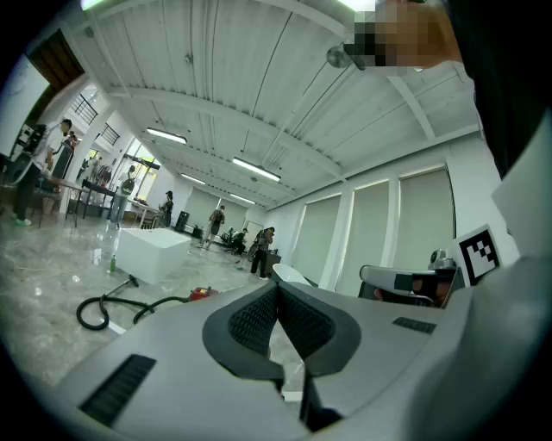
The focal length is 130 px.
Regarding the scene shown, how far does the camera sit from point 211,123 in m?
2.146

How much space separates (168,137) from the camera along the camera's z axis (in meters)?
2.260

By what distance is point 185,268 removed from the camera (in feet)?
7.749

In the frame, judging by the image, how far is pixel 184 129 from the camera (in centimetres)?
242.1

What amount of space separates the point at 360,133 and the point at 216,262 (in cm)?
451.3

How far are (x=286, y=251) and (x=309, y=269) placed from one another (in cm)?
112.6

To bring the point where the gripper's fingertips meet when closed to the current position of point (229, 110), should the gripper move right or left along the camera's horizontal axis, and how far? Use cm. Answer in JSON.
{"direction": "left", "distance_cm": 76.4}

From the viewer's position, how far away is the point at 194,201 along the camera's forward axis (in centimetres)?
519.7

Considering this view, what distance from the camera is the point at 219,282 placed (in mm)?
2372

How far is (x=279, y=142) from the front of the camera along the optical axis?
2.058 m

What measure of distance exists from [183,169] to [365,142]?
622.4cm

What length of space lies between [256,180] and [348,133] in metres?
2.510

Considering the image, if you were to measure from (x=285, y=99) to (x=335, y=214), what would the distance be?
2.396 meters

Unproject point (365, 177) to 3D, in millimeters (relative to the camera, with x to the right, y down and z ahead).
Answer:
(1728, -820, 2166)

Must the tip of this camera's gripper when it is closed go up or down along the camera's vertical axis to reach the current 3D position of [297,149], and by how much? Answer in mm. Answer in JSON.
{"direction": "up", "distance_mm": 1286}

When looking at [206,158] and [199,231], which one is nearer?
[206,158]

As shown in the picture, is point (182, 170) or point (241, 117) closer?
point (241, 117)

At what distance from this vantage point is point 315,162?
2.289 metres

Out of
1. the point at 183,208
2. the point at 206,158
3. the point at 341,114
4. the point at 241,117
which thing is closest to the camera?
the point at 341,114

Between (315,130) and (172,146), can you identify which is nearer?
(315,130)

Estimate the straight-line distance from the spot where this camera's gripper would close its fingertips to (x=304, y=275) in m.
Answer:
3.290

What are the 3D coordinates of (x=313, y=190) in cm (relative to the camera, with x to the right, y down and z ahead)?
(101.5, -77.0, 338.9)

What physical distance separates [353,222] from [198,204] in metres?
5.762

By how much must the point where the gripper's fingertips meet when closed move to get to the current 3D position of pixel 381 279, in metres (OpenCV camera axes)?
(0.121, 0.021, 0.015)

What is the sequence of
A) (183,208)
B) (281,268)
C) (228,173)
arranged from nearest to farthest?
(281,268), (228,173), (183,208)

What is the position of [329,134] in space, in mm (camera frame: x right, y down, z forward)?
(863, -1353, 1779)

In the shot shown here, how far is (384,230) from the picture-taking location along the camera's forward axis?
168.7 centimetres
